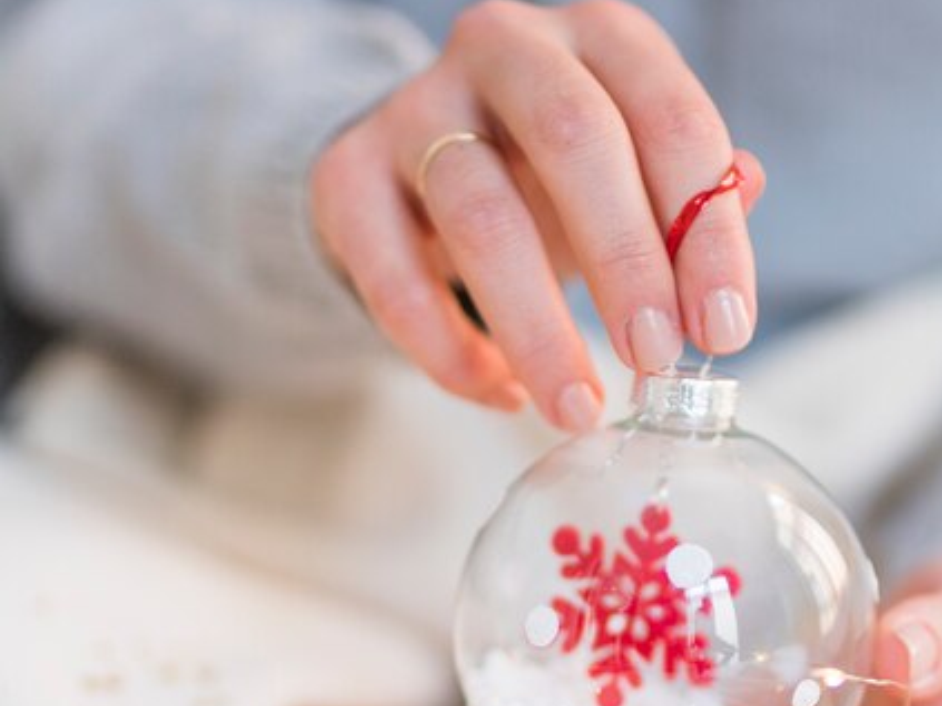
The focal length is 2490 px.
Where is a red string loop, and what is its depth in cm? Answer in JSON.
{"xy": [698, 206], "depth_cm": 45.9}
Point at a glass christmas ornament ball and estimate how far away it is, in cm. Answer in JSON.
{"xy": [664, 618], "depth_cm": 46.9}
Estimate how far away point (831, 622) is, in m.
0.48
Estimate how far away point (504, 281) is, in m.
0.48
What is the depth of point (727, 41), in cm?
67.3
